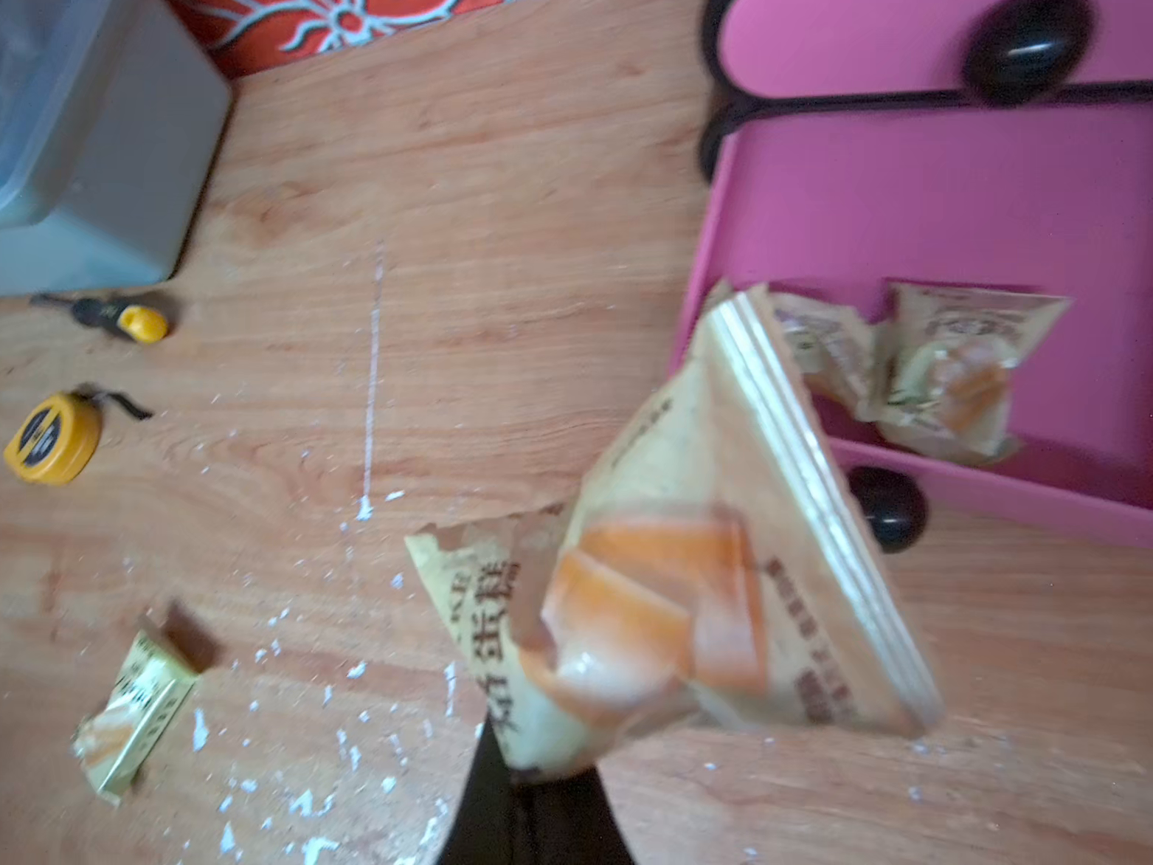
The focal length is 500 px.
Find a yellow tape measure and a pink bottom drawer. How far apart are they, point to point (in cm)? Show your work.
Yellow tape measure: at (51, 448), depth ~ 35.7 cm
Pink bottom drawer: at (1093, 205), depth ~ 20.5 cm
Gap in the image plane ~ 58.8 cm
Depth gap = 35.7 - 20.5 = 15.2 cm
Straight-line distance = sqrt(gap in the image plane**2 + depth gap**2) = sqrt(58.8**2 + 15.2**2) = 60.7 cm
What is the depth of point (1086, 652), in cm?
17.8
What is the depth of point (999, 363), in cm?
18.9
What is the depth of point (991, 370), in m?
0.190
